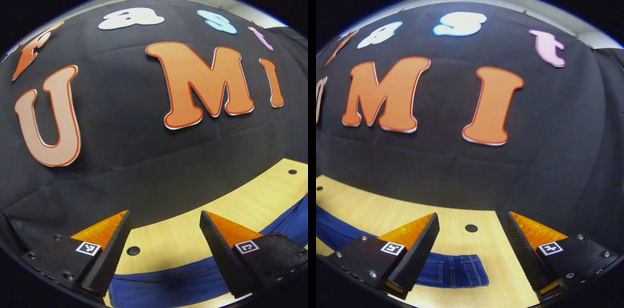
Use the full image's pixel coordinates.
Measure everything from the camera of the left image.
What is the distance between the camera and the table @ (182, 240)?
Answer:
0.220m
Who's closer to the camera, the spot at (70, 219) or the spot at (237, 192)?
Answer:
The spot at (70, 219)
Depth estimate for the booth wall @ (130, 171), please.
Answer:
0.244m
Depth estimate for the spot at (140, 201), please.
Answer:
0.272m
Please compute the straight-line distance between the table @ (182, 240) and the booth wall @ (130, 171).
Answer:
0.189m
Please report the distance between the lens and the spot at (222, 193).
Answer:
0.316m
